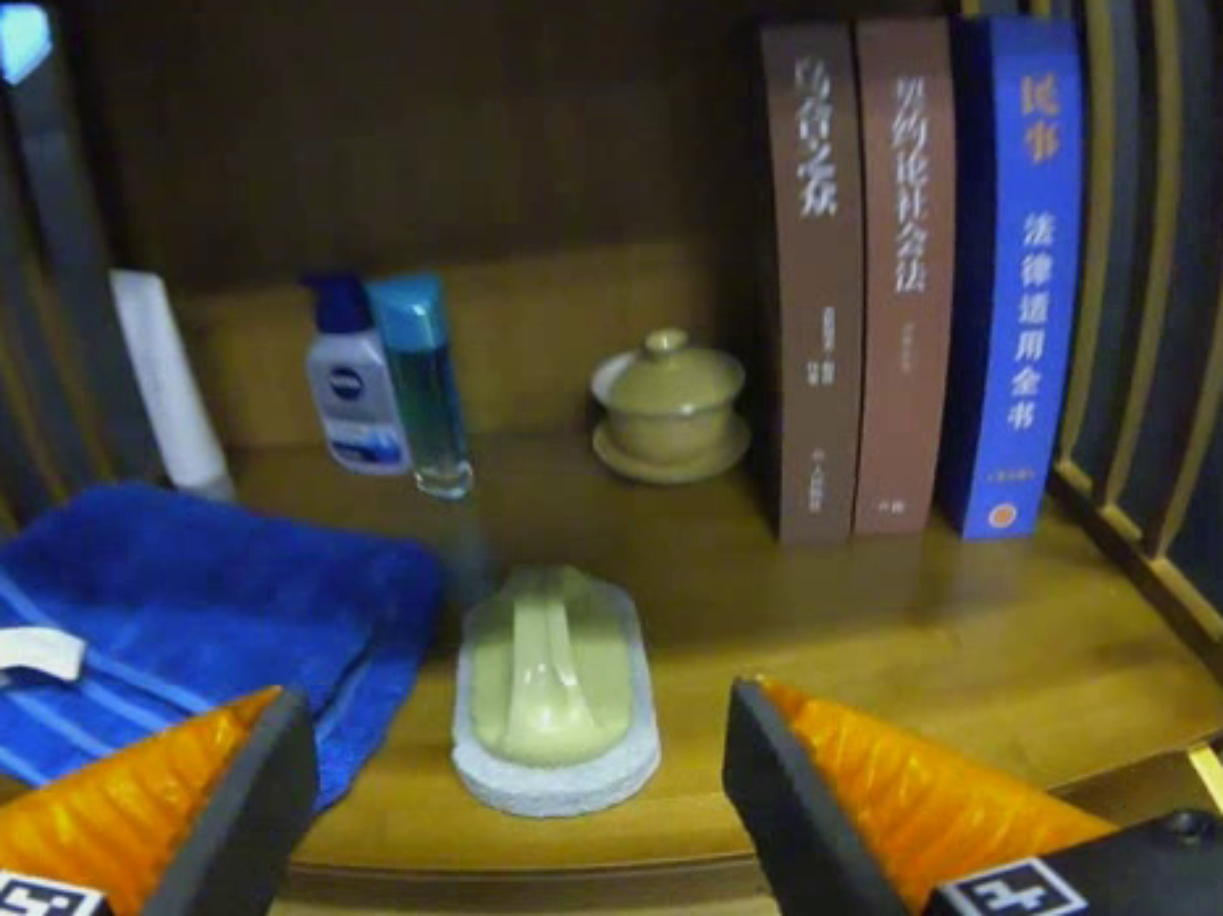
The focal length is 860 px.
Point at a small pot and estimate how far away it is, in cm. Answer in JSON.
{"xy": [670, 389], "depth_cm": 43.8}
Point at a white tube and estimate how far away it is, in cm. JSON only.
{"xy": [145, 318], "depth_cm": 44.6}
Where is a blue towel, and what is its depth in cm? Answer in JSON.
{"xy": [216, 599], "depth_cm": 31.1}
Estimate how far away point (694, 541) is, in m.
0.408
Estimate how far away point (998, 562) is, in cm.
34.4
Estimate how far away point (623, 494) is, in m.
0.458
